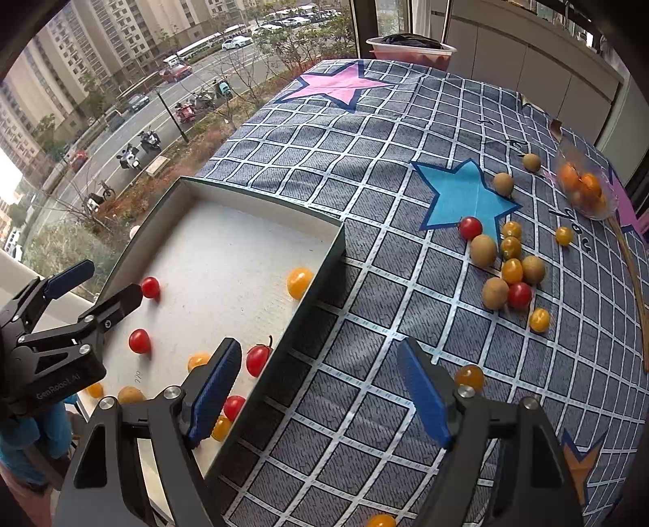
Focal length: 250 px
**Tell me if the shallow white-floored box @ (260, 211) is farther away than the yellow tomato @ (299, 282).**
Yes

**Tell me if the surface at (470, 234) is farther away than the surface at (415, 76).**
No

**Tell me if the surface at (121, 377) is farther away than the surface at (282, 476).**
Yes

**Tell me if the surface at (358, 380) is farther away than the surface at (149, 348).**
No

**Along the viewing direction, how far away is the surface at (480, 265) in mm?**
About 177 millimetres

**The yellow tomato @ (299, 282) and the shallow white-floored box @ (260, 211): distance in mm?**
About 89 millimetres

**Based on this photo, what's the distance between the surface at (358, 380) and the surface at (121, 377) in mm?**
About 237 millimetres

